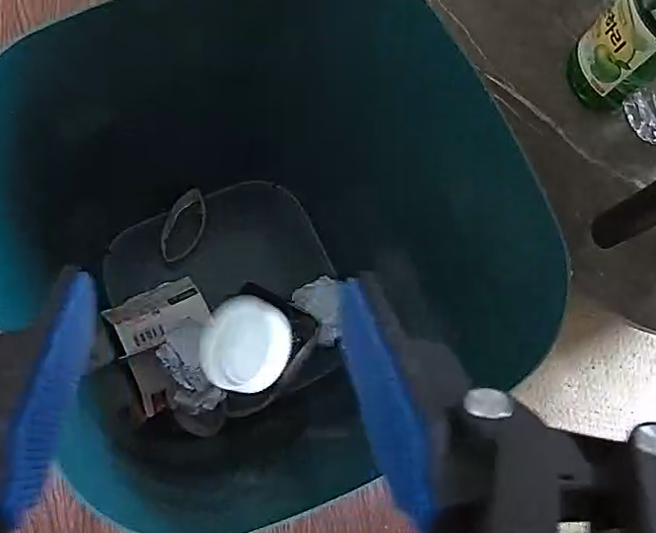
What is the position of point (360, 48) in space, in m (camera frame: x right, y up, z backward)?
(0.020, 0.117, -0.316)

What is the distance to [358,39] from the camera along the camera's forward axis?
311 millimetres

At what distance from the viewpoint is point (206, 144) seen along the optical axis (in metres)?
0.42

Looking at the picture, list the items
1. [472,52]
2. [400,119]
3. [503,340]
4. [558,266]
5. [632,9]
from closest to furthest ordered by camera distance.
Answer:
[558,266] < [503,340] < [400,119] < [632,9] < [472,52]

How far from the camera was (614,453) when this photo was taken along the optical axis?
0.279 feet

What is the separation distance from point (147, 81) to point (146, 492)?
0.21m

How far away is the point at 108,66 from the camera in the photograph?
0.880ft

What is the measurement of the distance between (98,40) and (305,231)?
0.964ft

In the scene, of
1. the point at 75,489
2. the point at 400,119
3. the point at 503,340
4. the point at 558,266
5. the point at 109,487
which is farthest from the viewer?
the point at 400,119

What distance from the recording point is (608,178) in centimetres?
44.7

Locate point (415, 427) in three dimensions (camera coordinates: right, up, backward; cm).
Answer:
(1.3, -2.4, -8.7)

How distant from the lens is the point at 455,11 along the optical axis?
0.44m

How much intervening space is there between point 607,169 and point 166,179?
0.35 meters

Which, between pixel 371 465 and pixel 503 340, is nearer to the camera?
pixel 371 465

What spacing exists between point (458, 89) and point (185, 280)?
0.27 m

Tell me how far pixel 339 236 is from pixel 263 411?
15.2 centimetres

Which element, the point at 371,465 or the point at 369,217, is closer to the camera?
the point at 371,465

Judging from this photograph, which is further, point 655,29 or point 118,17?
point 655,29

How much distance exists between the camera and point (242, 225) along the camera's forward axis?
50.8cm

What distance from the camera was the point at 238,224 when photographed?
507 mm

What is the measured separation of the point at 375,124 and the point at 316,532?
336mm

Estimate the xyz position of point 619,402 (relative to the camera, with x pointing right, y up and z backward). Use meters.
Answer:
(0.295, -0.149, -0.556)

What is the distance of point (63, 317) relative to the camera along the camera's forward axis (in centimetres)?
10.1
